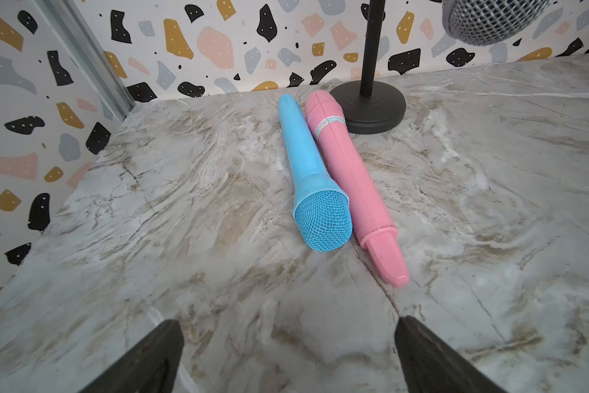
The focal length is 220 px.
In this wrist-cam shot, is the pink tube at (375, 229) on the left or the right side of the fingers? right
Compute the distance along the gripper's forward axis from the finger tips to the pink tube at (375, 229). approximately 8.4 cm
